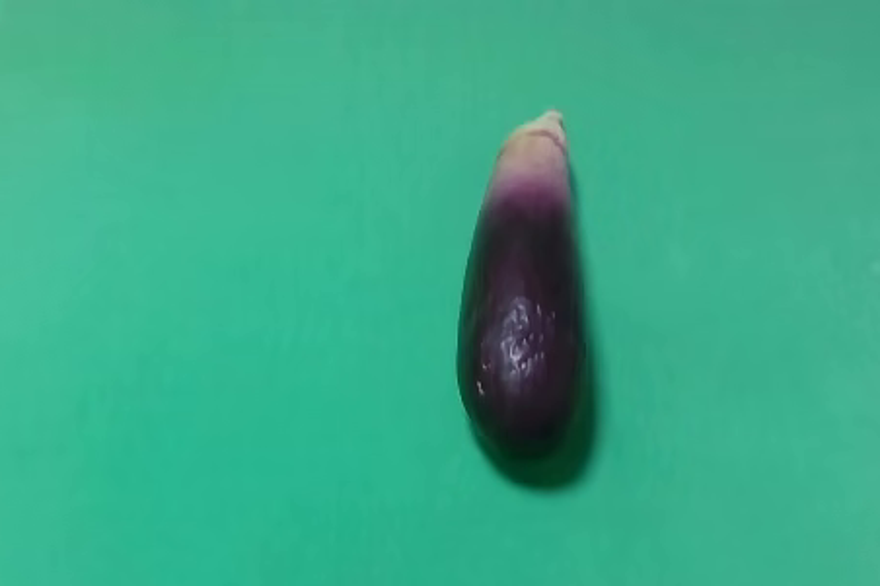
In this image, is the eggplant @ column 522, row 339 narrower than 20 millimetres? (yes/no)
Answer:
No.
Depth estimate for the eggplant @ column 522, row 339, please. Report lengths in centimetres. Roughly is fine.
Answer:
39
